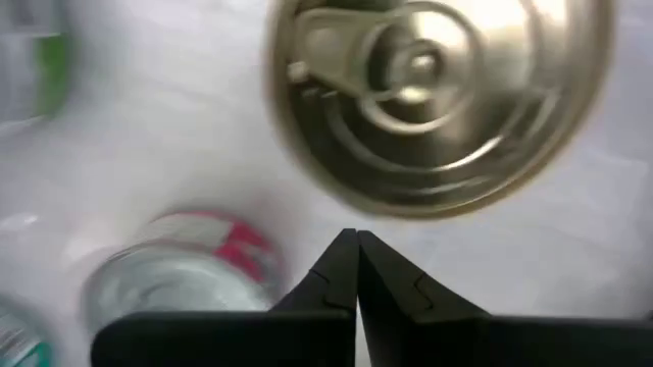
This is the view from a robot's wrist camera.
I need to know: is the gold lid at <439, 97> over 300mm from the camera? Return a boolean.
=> False
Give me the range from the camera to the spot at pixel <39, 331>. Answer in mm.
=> About 191mm.
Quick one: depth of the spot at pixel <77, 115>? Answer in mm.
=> About 143mm.
